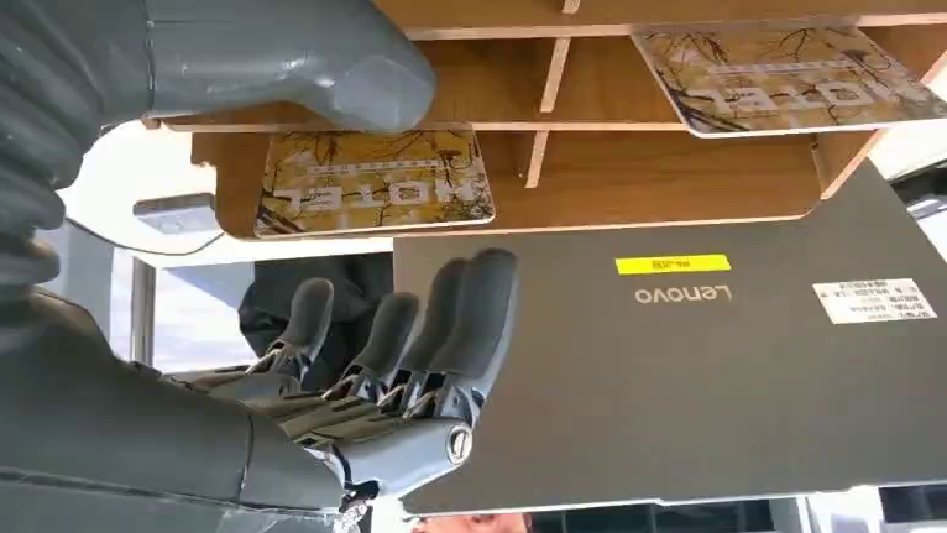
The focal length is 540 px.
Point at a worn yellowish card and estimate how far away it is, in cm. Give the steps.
Pixel: (351, 182)
Edge pixels: (263, 186), (484, 173)
Apparent size = √((484 - 263)² + (186 - 173)²) = 221 px
True size ≈ 5.2 cm
Distance = focal length · true size / apparent size = 540 · 5.2 / 221 = 12.7 cm
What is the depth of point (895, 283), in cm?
32.3
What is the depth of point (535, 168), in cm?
15.3
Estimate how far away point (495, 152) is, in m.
0.168
